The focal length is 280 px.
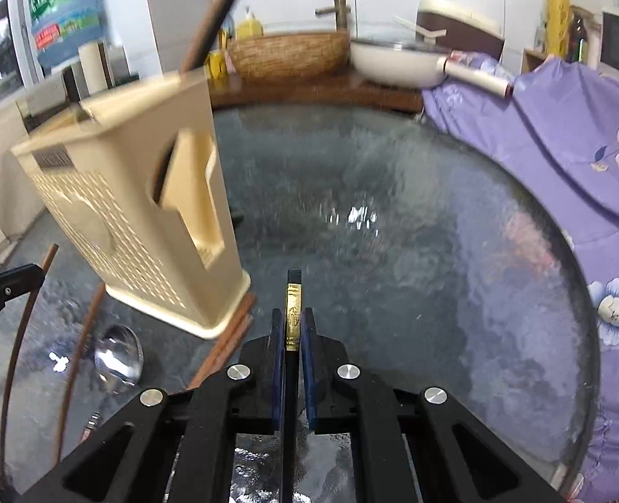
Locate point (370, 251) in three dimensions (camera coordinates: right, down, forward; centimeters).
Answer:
(5.2, 0.0, 23.7)

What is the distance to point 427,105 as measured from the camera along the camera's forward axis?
0.579m

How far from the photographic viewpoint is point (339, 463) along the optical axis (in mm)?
125

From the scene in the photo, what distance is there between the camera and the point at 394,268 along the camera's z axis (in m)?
0.222

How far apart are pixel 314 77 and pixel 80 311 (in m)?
0.785

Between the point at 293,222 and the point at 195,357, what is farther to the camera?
the point at 293,222

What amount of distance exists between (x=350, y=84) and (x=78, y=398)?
0.798m

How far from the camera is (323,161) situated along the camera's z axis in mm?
349

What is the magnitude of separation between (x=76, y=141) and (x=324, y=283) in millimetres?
185

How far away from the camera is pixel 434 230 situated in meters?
0.251

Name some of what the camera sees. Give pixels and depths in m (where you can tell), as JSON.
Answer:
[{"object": "metal spoon", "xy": [119, 355], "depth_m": 0.148}, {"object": "gold band", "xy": [294, 309]}, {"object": "purple flowered cloth", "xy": [567, 140]}]

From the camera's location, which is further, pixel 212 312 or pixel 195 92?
pixel 212 312

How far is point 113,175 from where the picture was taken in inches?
3.37

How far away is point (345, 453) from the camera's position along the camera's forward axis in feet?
0.422

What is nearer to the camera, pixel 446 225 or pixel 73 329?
pixel 73 329

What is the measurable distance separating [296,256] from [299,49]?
2.084 feet

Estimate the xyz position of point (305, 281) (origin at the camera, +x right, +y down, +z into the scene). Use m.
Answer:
(-0.003, 0.023, 0.218)

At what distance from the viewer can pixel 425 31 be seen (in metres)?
0.535
